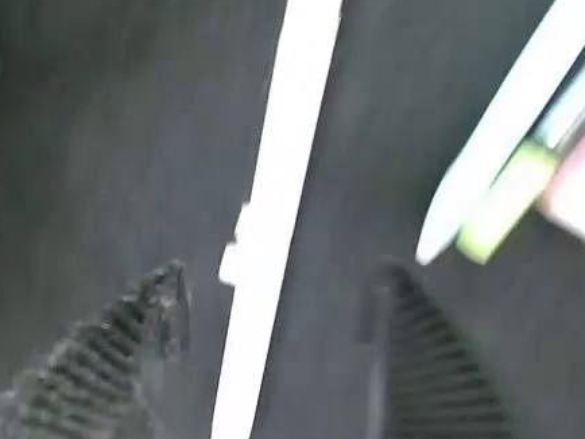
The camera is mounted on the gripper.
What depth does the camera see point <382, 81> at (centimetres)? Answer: Point <382, 81> sits about 16.0 centimetres away.
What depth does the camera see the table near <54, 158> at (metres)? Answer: It's 0.161 metres away.
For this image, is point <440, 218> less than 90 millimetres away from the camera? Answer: No
